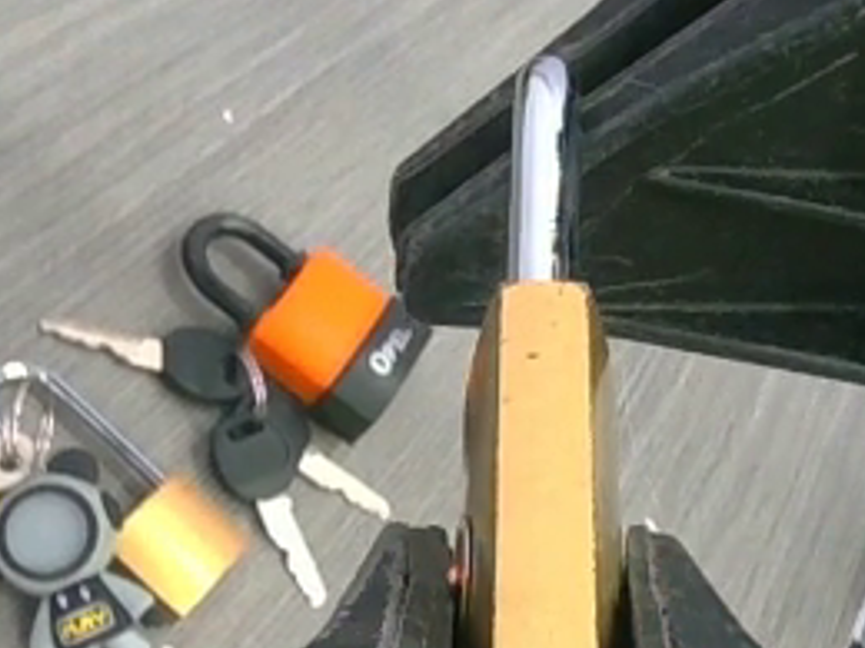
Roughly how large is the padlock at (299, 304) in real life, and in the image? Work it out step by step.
True size ≈ 7.2 cm
Opposite edges: (208, 218), (395, 394)
Size in pixels = √((395 - 208)² + (394 - 218)²) = 257 px
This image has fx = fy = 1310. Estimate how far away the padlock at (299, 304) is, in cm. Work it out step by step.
Distance = focal length · true size / size in pixels = 1310 · 7.2 / 257 = 36.7 cm
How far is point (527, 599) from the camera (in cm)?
10.6
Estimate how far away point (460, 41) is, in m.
0.497
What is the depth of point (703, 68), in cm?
16.0
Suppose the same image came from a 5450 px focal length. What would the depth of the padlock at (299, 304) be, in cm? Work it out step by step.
Distance = focal length · true size / size in pixels = 5450 · 7.2 / 257 = 152.7 cm
